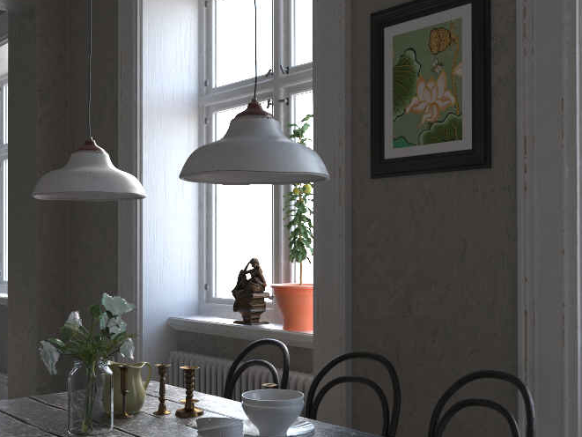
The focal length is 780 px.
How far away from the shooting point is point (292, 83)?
3.85 metres

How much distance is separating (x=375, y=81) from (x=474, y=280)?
33.0 inches

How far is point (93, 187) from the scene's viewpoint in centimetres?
247

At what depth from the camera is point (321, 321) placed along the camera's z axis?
307 centimetres

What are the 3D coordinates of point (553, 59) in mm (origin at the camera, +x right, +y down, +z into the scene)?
(783, -474, 2355)

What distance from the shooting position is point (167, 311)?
168 inches

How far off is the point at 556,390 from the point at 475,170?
745mm

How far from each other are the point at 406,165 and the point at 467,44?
1.51ft

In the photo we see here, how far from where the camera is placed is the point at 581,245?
2.29 meters

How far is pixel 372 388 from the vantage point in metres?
2.62

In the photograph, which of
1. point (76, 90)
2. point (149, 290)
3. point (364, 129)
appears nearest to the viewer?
point (364, 129)

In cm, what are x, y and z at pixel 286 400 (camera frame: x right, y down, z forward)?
(-1, 50, 213)

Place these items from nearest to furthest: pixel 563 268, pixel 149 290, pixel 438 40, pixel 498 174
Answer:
pixel 563 268
pixel 498 174
pixel 438 40
pixel 149 290

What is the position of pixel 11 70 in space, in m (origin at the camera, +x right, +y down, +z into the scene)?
(-1.82, -0.96, 5.07)

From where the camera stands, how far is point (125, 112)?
14.0 feet

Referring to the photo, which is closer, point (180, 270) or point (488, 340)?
point (488, 340)

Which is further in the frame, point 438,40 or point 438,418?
point 438,40

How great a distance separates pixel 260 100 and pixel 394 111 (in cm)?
136

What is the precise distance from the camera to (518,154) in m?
2.43

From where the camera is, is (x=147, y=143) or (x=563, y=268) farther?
(x=147, y=143)

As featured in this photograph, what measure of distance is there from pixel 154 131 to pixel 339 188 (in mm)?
1579

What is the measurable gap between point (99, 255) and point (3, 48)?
86.4 inches

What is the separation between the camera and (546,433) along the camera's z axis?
233cm
